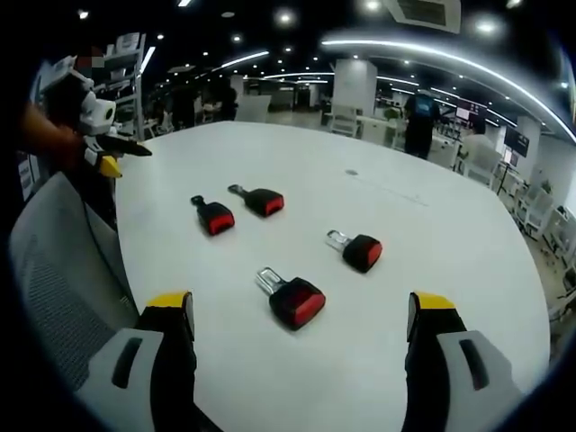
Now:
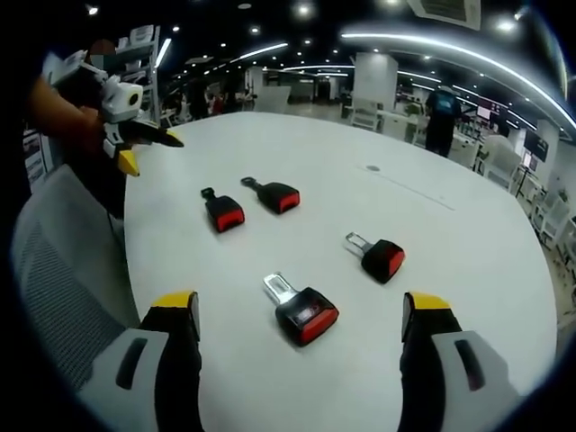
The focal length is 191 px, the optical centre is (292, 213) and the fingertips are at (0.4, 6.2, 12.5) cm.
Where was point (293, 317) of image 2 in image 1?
[285, 304]
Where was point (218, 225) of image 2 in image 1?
[210, 229]
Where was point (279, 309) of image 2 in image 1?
[272, 298]
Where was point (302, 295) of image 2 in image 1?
[292, 284]
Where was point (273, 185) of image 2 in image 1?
[258, 191]
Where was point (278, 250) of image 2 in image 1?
[267, 248]
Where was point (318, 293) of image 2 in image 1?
[306, 282]
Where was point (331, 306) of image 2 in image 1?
[318, 292]
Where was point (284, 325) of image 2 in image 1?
[278, 311]
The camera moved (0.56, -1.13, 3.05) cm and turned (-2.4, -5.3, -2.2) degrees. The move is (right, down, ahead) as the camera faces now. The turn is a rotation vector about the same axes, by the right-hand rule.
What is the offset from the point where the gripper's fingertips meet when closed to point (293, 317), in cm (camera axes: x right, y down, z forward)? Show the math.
Match in image 1: (285, 304)
Lens distortion: too large to triangulate
Depth ≈ 16.0 cm
Right of the camera ≈ 0.0 cm
Down from the camera ≈ 9.8 cm
From the fingertips = (right, down, depth) - fingertips = (0.0, 9.8, 16.0) - (0.4, 6.2, 12.5) = (-0.4, 3.6, 3.5) cm
Is that point where the fingertips would close? no
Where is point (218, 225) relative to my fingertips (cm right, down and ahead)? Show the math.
Match in image 1: (210, 229)
Lens distortion: too large to triangulate
Depth ≈ 28.5 cm
Right of the camera ≈ -11.8 cm
Down from the camera ≈ 1.9 cm
From the fingertips = (right, down, depth) - fingertips = (-11.8, 1.9, 28.5) - (0.4, 6.2, 12.5) = (-12.2, -4.3, 16.0) cm
Is that point where the fingertips would close? no
